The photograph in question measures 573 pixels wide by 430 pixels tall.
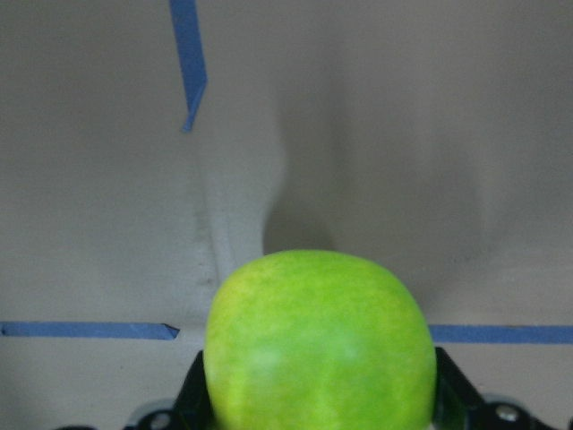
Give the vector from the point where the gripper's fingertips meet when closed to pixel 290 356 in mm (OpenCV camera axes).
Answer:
(-11, -10, -18)

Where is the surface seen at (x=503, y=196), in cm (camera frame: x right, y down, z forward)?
(8.4, -0.8, 16.2)

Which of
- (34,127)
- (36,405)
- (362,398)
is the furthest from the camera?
(36,405)

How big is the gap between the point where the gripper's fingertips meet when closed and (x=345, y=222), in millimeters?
59

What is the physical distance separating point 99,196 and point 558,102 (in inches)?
7.46

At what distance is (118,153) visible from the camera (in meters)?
0.180

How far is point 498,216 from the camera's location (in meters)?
0.165

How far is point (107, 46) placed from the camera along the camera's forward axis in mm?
164

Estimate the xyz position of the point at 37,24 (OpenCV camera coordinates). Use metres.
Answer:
(-0.100, -0.076, 0.165)

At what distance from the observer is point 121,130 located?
17.6cm

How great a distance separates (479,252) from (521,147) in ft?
0.147

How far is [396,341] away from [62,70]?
6.66 inches

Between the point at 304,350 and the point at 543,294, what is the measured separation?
10.8 cm

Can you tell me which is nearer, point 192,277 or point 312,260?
point 312,260

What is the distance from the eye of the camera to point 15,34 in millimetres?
167

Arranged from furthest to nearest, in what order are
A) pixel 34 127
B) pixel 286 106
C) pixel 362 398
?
pixel 34 127, pixel 286 106, pixel 362 398

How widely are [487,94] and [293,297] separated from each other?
0.101 meters

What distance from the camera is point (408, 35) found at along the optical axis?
14.6cm

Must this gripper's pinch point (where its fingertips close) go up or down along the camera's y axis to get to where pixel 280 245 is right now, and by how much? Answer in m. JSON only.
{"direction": "up", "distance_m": 0.045}

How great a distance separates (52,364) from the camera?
9.33 inches

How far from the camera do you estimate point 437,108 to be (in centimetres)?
15.4

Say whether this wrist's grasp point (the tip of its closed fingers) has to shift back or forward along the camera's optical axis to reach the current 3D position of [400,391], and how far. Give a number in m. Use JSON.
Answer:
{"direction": "back", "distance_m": 0.021}

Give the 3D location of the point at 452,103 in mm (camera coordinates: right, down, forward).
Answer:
(60, -41, 152)

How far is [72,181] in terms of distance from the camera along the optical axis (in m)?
0.190

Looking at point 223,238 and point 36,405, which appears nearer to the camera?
point 223,238

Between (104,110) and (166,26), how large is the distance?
4.5 cm

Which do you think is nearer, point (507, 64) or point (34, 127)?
point (507, 64)
